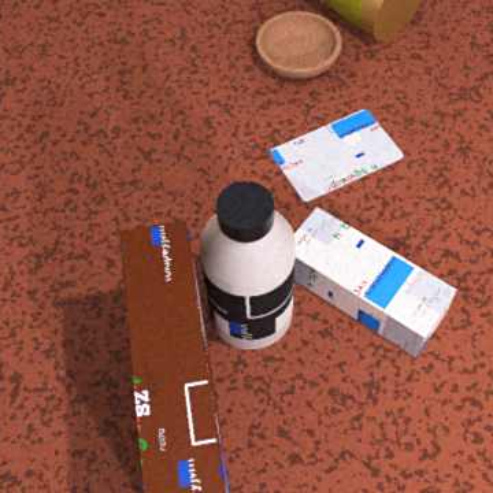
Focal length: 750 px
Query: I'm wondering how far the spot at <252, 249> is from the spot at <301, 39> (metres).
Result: 0.283 meters
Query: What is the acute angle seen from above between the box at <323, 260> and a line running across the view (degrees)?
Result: 37 deg
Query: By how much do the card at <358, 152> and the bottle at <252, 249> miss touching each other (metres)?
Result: 0.068 meters
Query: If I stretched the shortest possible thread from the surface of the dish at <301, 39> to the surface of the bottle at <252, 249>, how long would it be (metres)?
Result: 0.170 meters
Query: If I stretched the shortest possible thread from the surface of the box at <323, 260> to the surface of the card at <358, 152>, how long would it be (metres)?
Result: 0.026 meters
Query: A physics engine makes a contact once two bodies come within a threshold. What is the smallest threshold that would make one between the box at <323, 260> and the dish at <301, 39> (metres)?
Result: 0.133 meters
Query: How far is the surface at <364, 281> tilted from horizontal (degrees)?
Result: 0 deg
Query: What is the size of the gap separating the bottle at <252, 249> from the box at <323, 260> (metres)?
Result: 0.008 meters
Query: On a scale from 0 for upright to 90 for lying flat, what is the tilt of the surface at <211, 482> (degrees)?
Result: 90 deg
